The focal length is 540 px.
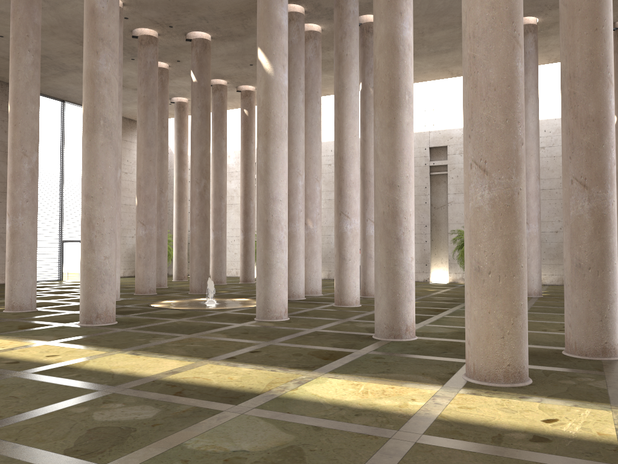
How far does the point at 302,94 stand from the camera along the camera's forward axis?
19.3 m

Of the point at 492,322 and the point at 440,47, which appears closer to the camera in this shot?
the point at 492,322

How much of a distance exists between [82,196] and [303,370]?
300 inches

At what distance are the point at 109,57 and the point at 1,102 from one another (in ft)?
62.2

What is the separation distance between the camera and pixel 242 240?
28.4 m

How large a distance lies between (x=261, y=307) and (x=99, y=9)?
8.05 m

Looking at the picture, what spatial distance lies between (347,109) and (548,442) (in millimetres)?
13150

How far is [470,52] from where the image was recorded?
719 cm

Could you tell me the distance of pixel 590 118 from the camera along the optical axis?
8.62 meters

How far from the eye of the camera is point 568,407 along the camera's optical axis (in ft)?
19.3

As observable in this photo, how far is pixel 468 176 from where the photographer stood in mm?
7203

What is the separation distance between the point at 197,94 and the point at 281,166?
982cm

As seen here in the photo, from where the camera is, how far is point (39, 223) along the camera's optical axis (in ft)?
98.1

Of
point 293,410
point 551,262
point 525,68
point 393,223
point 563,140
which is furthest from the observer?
point 551,262

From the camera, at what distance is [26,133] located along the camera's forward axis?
1528 cm

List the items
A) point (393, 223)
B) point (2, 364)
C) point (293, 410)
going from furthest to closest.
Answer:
point (393, 223), point (2, 364), point (293, 410)

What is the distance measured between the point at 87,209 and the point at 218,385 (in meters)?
7.24

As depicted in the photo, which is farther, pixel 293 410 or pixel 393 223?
pixel 393 223

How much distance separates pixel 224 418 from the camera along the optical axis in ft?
18.1

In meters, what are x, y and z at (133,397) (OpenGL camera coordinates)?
(-2.07, -1.94, -6.30)

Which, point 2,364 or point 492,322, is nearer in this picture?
point 492,322

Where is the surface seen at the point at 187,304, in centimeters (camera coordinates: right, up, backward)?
(-389, -232, -1710)

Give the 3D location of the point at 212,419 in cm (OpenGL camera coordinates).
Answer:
(-99, -191, -547)
